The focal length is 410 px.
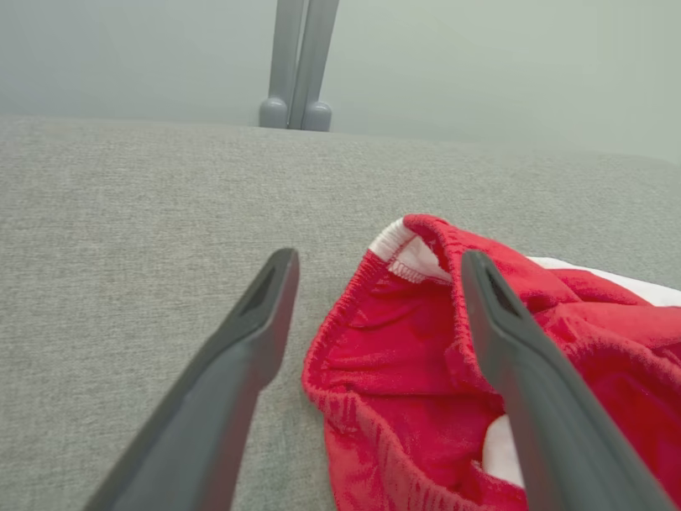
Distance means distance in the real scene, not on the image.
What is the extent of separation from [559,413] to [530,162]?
0.38m

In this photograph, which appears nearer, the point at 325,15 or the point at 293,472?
the point at 293,472

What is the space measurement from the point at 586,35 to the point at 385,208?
59.1 centimetres

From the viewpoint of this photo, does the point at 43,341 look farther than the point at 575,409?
Yes

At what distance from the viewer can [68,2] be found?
0.46 m

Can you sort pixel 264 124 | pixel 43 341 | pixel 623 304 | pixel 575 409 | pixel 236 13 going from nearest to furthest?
pixel 575 409 → pixel 43 341 → pixel 623 304 → pixel 236 13 → pixel 264 124

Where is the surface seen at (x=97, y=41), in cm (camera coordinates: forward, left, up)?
(49.4, 29.2, 25.8)

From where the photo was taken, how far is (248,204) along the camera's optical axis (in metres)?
0.25

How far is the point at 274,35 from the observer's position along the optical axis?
20.89 inches

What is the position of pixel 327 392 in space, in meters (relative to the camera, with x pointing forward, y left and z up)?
(0.167, 0.005, -0.055)

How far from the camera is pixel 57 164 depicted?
24.6cm

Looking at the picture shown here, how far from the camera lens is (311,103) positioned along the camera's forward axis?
0.62 m

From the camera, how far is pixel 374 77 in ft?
1.98

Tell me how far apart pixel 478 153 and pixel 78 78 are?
0.50 m

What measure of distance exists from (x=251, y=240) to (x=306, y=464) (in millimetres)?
119

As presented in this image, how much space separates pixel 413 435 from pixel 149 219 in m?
0.17

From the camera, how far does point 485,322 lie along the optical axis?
0.271 feet

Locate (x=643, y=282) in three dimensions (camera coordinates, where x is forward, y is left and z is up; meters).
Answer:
(0.264, -0.207, -0.019)

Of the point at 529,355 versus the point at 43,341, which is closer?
the point at 529,355

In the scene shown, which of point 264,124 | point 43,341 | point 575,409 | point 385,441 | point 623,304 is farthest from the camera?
point 264,124

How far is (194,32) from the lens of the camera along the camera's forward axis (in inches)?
20.01

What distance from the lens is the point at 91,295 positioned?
0.622ft

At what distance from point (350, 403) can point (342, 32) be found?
1.729 ft
